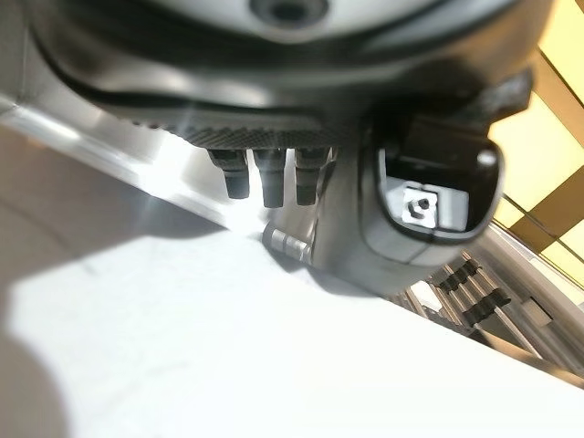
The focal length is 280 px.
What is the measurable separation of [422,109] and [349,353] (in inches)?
2.19

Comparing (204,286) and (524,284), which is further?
(524,284)

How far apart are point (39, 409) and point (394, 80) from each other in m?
0.08

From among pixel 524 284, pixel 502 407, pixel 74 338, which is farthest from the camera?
pixel 524 284

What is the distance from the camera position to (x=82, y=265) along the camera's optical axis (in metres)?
0.07

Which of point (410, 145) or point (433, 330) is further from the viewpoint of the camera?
point (433, 330)

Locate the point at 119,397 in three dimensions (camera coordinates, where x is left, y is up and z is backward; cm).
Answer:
(3.0, -2.7, -4.5)

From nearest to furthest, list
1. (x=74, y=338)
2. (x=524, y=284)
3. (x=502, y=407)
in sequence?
(x=74, y=338), (x=502, y=407), (x=524, y=284)

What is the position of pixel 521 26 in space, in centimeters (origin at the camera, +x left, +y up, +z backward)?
(-3.7, 3.4, -4.5)

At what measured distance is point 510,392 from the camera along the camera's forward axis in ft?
0.24

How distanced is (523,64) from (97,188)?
0.10 metres

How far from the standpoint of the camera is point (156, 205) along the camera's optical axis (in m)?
0.09

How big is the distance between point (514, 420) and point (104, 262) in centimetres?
11.0

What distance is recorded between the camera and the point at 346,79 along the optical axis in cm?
5.3

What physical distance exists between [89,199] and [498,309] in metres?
0.41

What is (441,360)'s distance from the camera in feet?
0.24

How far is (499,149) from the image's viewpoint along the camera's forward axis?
6.0 cm

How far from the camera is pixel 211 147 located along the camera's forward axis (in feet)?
0.26

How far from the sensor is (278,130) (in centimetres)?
6.7

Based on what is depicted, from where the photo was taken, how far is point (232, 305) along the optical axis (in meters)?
0.07

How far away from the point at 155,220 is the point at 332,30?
0.07 meters

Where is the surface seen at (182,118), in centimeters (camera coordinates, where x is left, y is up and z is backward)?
(2.8, 2.6, -6.3)
